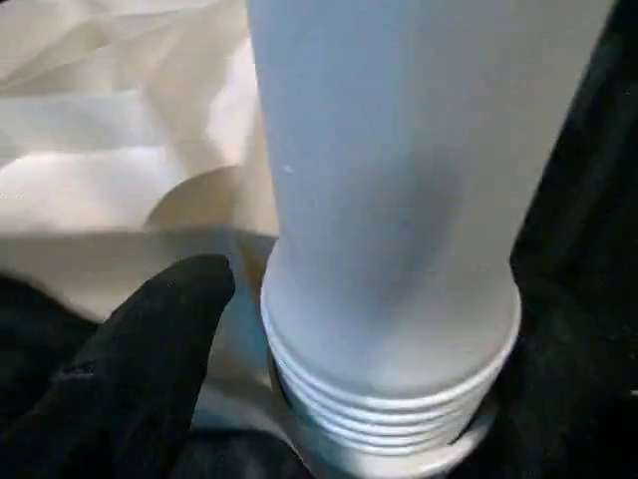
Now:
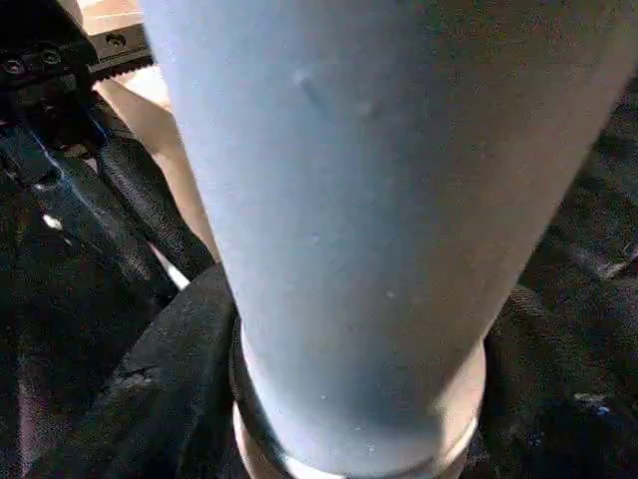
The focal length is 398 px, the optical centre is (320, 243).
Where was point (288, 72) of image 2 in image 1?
moved
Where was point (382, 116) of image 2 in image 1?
moved
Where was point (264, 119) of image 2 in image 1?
out of view
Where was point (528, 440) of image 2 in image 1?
on the gripper
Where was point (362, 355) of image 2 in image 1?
moved
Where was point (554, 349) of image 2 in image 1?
on the gripper
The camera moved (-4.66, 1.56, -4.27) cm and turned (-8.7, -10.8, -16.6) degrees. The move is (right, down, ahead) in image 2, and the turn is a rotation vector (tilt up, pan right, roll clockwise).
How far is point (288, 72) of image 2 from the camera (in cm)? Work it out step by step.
Match in image 1: it moved, so can't triangulate
Depth by eye ≈ 3.9 cm
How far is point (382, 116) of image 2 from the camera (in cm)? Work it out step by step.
Match in image 1: it moved, so can't triangulate
Depth by eye ≈ 4.0 cm
